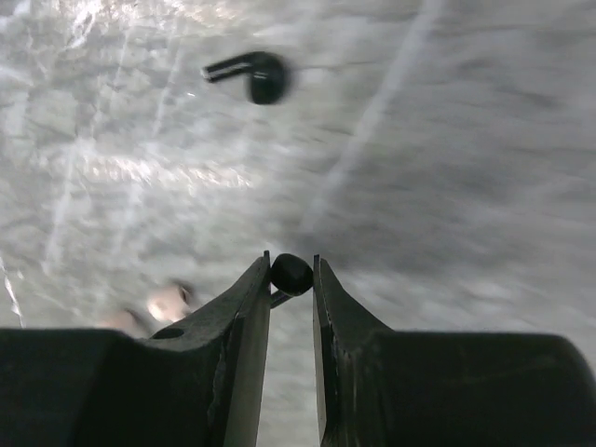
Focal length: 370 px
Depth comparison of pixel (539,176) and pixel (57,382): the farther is pixel (539,176).
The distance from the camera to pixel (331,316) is 8.8 centimetres.
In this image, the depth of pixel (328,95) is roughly 13.9 centimetres.
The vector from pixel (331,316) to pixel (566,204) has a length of 12.6 centimetres.
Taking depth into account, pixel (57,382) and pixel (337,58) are 13.0 centimetres apart.
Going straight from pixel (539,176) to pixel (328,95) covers 9.2 centimetres.
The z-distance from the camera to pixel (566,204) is 15.2 centimetres.
